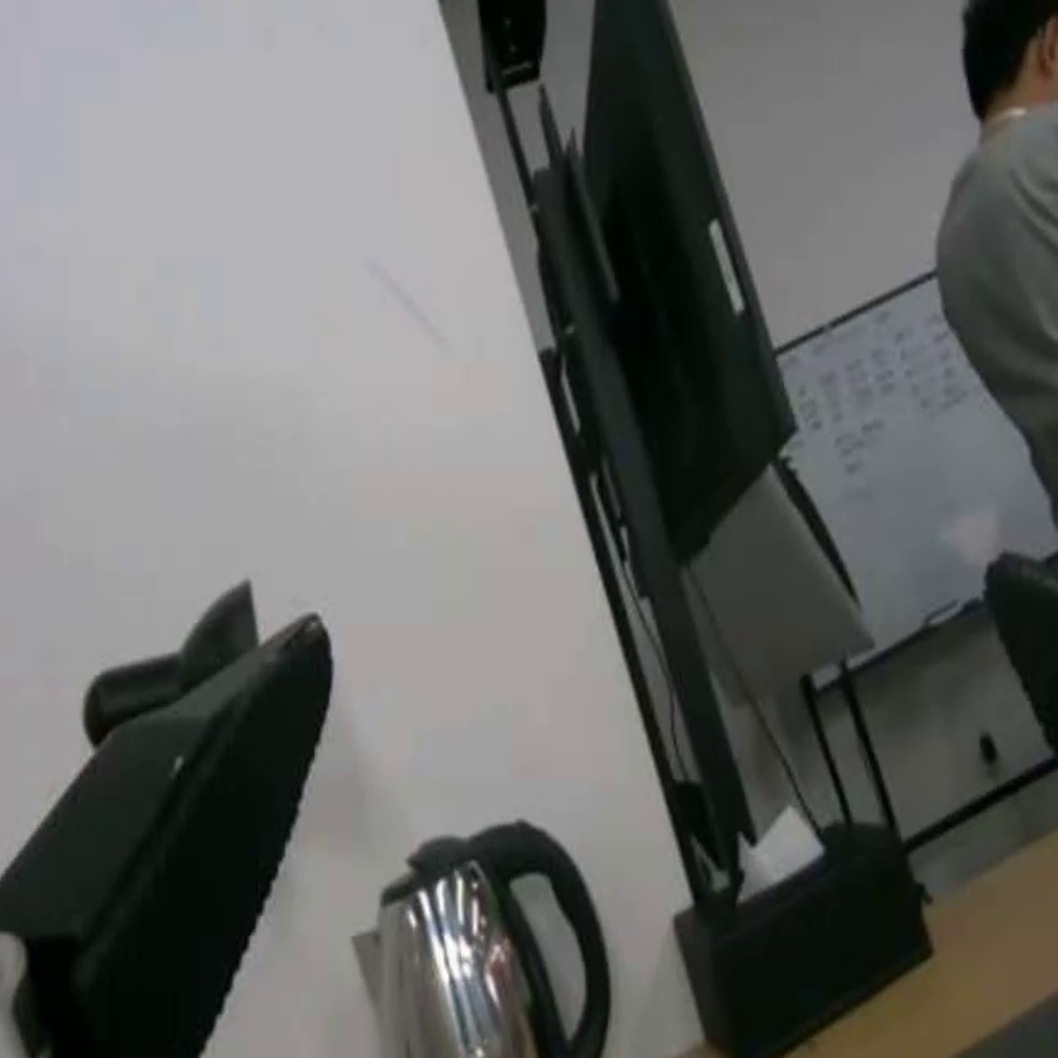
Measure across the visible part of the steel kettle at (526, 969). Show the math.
Real span ≈ 20.5 cm
Endpoints: (382, 969), (607, 969)
Span in the image = 607 - 382 = 225 px
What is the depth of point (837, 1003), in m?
0.700
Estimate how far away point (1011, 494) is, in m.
2.945
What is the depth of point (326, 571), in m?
0.835
